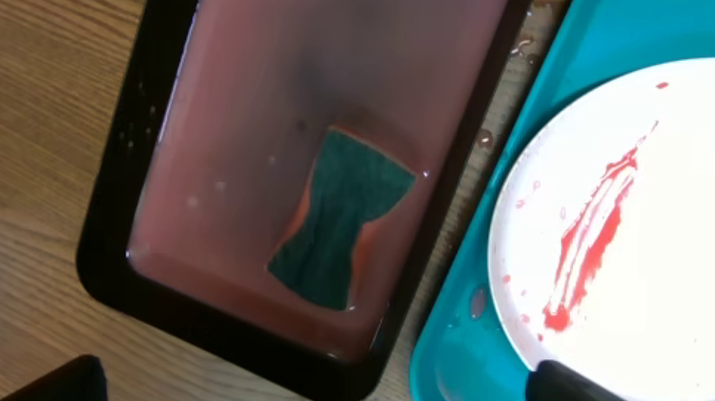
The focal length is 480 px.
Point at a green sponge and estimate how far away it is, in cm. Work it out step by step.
Location: (360, 182)
Edges: (300, 297), (374, 150)
Apparent size = sqrt((374 - 300)**2 + (297 - 150)**2) = 165 px
Real size ~ 8.8 cm
Distance from the camera = focal length * real size / apparent size = 480 * 8.8 / 165 = 25.6 cm
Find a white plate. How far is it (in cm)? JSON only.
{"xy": [665, 145], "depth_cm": 24.1}
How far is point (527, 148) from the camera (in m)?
0.246
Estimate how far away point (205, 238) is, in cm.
30.1
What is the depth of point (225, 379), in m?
0.309
